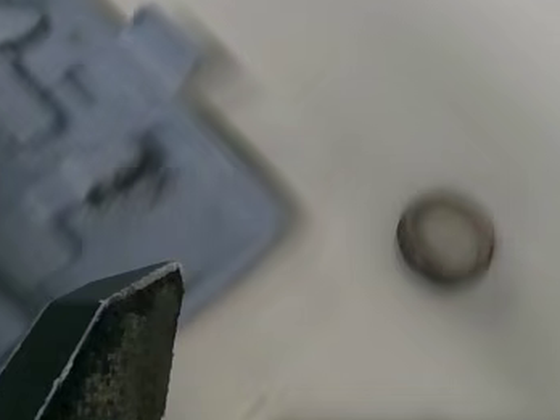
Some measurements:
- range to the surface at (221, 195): 10.4 in.
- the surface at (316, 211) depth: 10.6 in.
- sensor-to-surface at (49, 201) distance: 10.3 in.
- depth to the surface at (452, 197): 11.0 in.
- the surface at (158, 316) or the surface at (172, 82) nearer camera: The surface at (158, 316).
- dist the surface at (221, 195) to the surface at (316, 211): 1.6 in.
